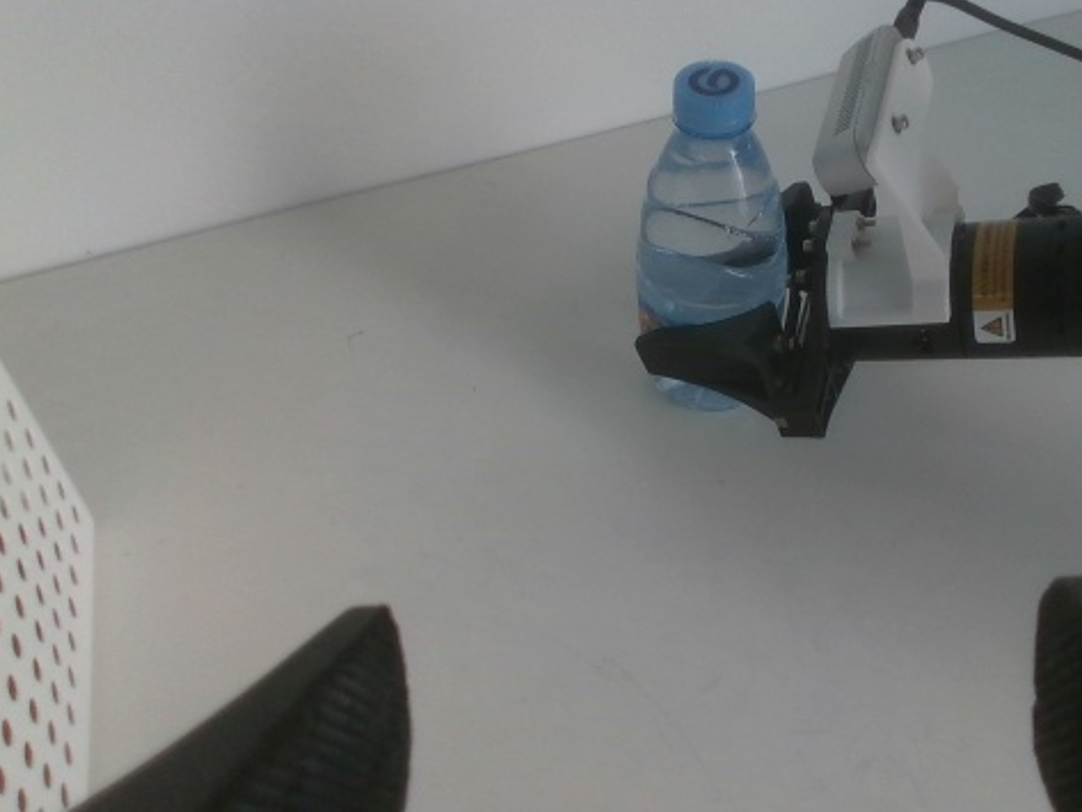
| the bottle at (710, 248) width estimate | 0.053m |
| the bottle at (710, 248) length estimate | 0.102m |
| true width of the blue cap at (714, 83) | 0.029m |
